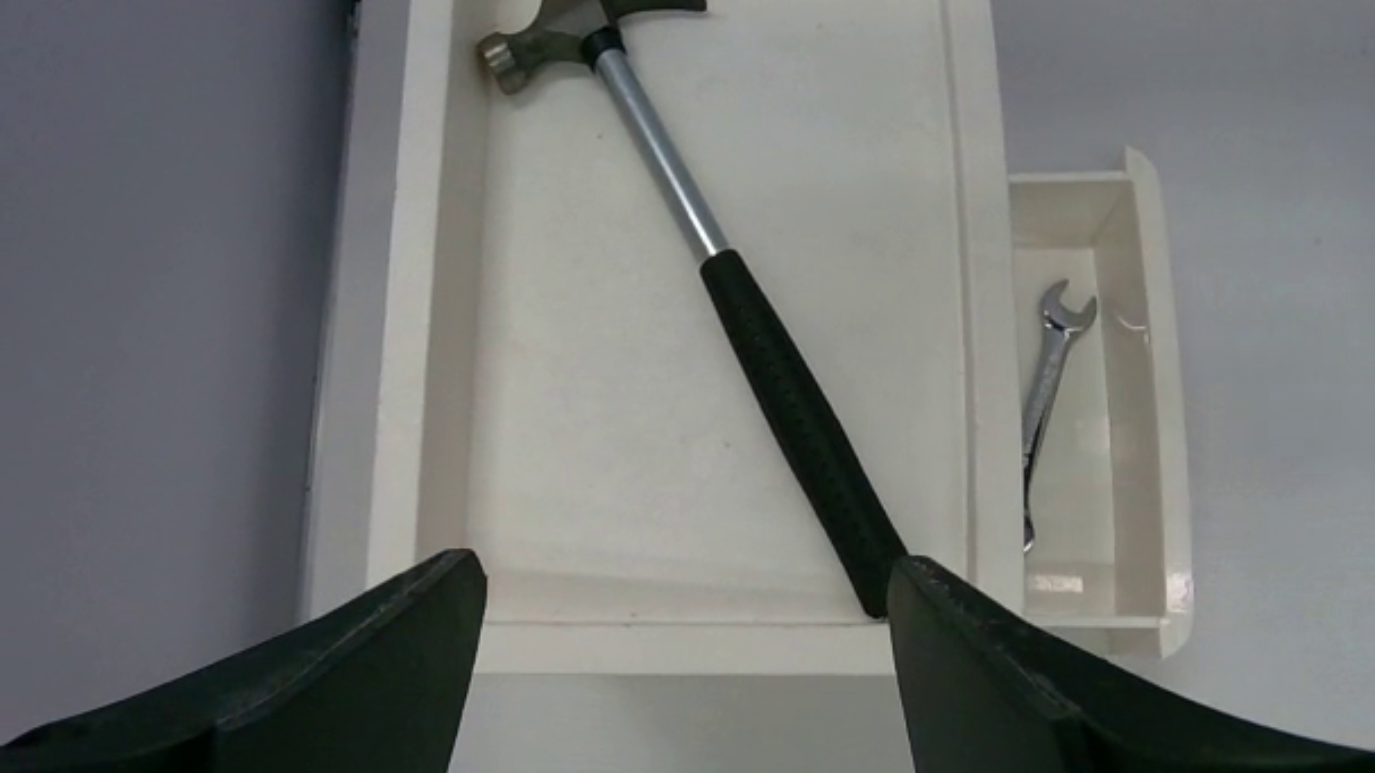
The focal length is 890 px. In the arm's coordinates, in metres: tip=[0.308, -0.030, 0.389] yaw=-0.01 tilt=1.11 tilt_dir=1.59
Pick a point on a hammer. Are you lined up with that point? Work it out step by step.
Hammer: at (576, 26)
Where the gripper would land if lowered straight down: (724, 617)
Offset right in the image ≈ -0.050 m
Offset up in the image ≈ 0.201 m
Image right, in the arm's axes = (cos(yaw), sin(yaw)) = (cos(-0.01), sin(-0.01)) = (1.000, -0.010)
Image up, in the arm's axes = (-sin(yaw), cos(yaw)) = (0.010, 1.000)
Move = offset right × image right + offset up × image up = -0.050 × (1.000, -0.010) + 0.201 × (0.010, 1.000) = (-0.048, 0.202) m
Goal = tip + move = (0.308, -0.030) + (-0.048, 0.202) = (0.260, 0.172) m
Length of the move = √((-0.048)² + 0.202²) = 0.208 m
Lined up (within 0.02 m)? 0.208 ≥ 0.02, so no
